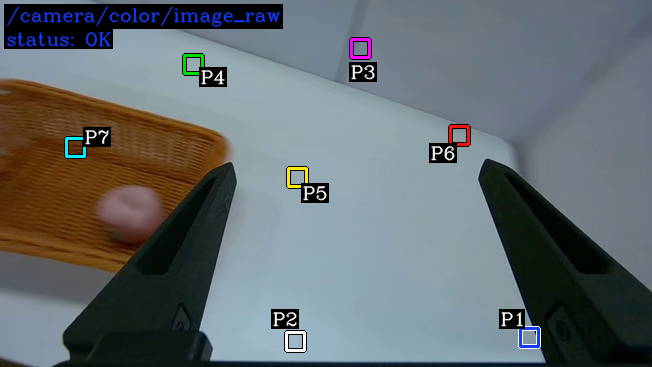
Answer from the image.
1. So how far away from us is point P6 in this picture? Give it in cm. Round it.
Estimated at 77 cm.
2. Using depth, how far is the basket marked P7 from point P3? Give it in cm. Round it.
approx 58 cm
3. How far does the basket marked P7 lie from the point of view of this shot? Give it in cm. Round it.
51 cm or so.
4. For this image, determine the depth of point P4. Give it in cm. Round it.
Point P4 sits about 70 cm away.
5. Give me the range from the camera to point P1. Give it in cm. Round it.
The depth is 49 cm.
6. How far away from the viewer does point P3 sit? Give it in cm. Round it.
The depth is 70 cm.
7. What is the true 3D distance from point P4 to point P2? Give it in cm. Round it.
59 cm or so.
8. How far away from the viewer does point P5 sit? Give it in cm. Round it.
That's 58 cm.
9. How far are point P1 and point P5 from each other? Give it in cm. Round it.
That's roughly 45 cm.
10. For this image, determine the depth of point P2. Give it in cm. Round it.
Maybe 42 cm.
